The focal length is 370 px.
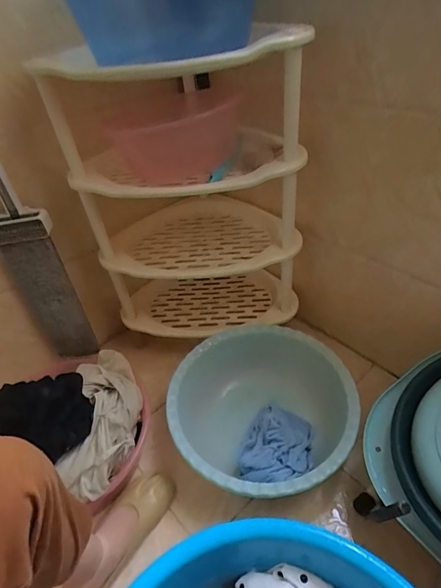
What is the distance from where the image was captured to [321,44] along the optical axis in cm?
57.6

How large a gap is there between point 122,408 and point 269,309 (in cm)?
45.7

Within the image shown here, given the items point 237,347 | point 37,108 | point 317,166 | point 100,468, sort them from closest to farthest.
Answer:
point 100,468 < point 37,108 < point 317,166 < point 237,347

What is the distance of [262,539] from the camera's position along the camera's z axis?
0.526m

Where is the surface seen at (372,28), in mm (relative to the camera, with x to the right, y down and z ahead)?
(233, -407, 565)

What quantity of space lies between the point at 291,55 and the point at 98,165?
409mm

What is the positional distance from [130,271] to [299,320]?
497 millimetres

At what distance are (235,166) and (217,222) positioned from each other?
0.764 ft

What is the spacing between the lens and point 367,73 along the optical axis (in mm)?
616

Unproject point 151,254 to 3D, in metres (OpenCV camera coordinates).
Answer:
(-0.165, -0.094, 0.884)

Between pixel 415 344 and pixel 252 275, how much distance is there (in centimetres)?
45.4

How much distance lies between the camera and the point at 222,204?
0.994 metres

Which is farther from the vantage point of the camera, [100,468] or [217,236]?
[217,236]

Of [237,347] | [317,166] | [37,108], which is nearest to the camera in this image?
[37,108]

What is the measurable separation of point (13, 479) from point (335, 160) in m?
0.727

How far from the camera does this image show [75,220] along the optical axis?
0.780 metres

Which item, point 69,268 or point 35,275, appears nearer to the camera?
point 35,275

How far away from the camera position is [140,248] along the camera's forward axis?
36.68 inches

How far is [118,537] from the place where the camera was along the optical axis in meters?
0.626

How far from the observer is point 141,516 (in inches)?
26.31

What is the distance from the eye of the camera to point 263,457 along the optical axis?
2.256 ft

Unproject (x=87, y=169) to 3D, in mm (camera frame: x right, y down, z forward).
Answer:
(-274, -257, 763)

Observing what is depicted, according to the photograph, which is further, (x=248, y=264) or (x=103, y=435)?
(x=248, y=264)
